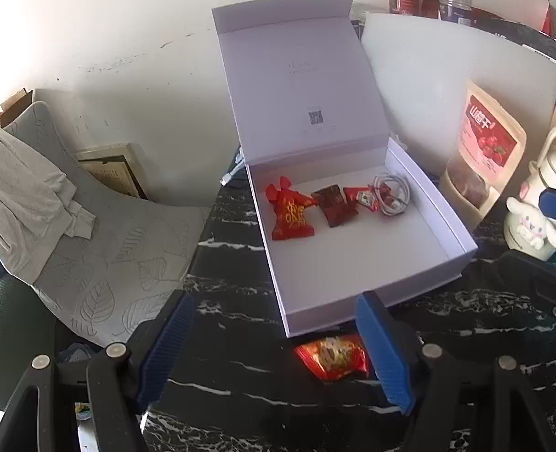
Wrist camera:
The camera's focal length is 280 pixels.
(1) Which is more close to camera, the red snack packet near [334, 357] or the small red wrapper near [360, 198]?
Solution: the red snack packet
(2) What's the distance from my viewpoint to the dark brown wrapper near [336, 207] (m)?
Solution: 0.366 m
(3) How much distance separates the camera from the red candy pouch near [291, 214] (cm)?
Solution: 34.3 cm
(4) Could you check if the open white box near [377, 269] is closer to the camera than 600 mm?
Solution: yes
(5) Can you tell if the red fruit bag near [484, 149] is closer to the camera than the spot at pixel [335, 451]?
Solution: no
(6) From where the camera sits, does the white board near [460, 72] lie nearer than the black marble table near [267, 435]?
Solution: no
